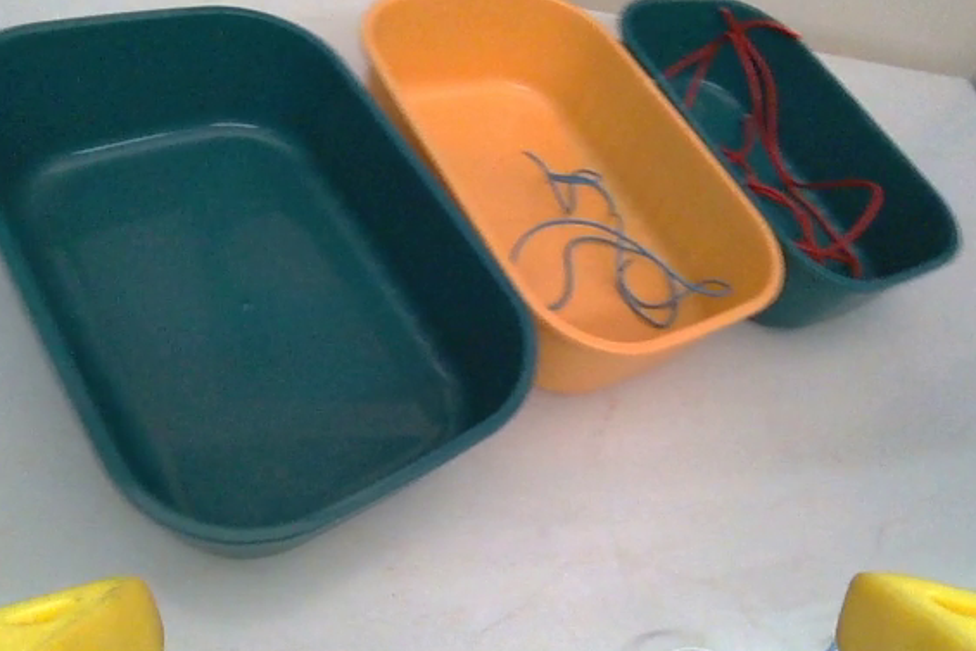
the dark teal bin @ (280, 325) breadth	0.165 meters
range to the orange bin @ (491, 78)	0.440 meters
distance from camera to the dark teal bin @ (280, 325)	0.312 meters
